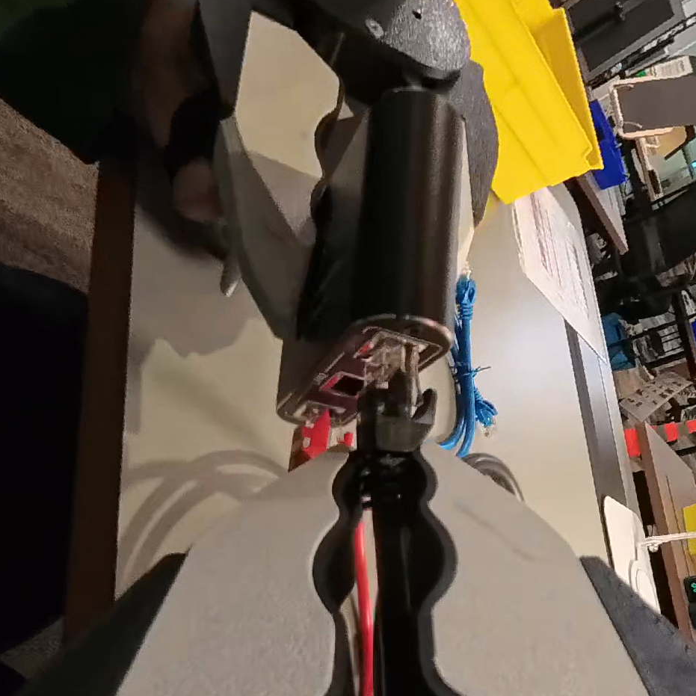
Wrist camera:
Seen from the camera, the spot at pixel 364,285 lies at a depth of 12.3 cm.
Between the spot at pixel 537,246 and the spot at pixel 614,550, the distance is 37.4 cm.
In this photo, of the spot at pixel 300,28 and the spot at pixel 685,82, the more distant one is the spot at pixel 685,82.
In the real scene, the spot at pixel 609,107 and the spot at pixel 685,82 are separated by 33.7 cm, point to point.
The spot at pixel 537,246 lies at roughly 76.4 cm from the camera.
